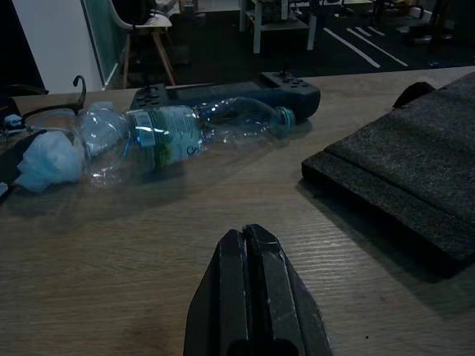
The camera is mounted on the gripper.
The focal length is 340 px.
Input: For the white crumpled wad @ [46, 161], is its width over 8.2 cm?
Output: No.
